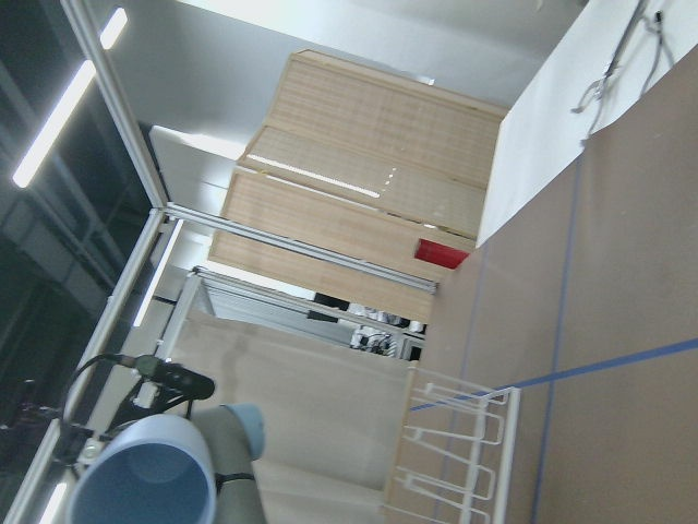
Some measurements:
<question>how far the point at (x=209, y=341) from the point at (x=240, y=251)
(Unit: m) Roughly is fine. Just the number.</question>
<answer>0.4</answer>
<question>The point at (x=240, y=251) is how far from the camera? (Unit: m) Roughly is fine. Just the number.</question>
<answer>2.1</answer>
<question>In this image, is the point at (x=380, y=298) over 2.8 metres away from the camera?</question>
<answer>no</answer>
<question>Depth-wise, the point at (x=658, y=437) or the point at (x=209, y=341): which comes first?</question>
<answer>point at (x=658, y=437)</answer>
<question>Estimate the distance from the camera to the point at (x=295, y=448). (Unit: m) Roughly is fine. Just the number.</question>
<answer>1.6</answer>
